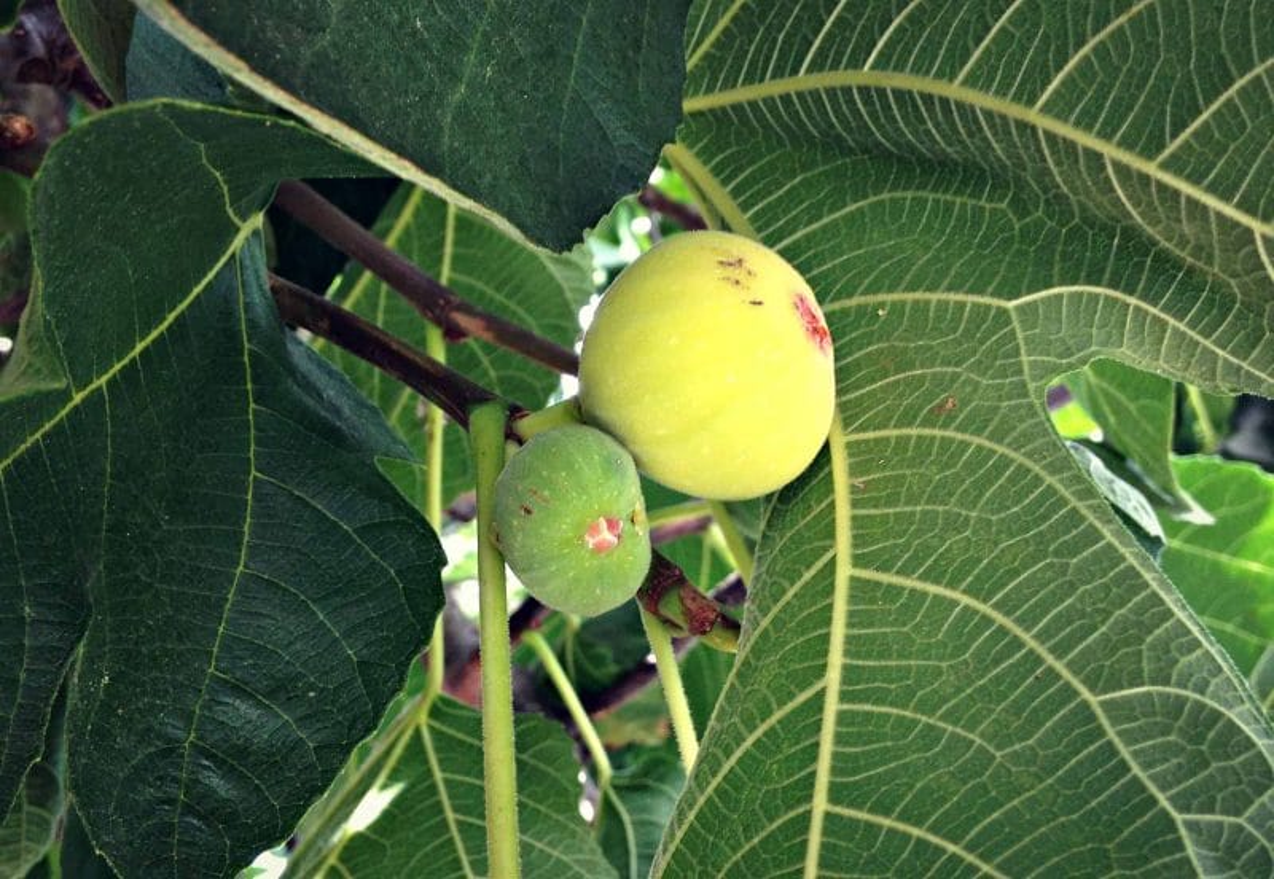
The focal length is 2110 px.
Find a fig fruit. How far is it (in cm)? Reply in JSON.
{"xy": [711, 367], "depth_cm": 36.5}
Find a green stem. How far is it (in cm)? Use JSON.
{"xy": [435, 505], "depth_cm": 49.1}
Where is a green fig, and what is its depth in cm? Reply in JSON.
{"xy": [574, 519], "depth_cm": 35.6}
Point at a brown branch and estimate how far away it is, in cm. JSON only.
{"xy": [418, 282], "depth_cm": 45.1}
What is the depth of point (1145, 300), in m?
0.383
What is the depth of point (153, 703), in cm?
38.5
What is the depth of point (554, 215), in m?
0.328
